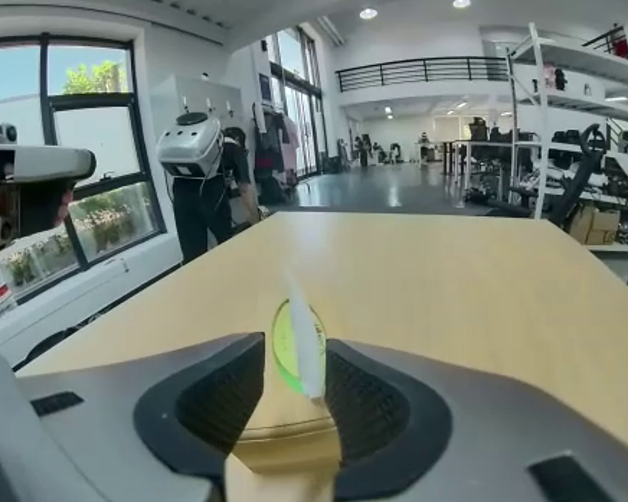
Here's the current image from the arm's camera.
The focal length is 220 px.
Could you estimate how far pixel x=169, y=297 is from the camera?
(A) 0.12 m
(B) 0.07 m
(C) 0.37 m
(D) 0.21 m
C
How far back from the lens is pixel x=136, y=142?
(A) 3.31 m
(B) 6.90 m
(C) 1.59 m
C
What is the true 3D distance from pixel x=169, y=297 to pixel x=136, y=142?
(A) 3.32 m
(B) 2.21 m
B
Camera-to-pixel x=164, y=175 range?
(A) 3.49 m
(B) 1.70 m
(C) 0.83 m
B
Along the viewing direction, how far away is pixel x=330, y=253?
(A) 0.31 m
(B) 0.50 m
B
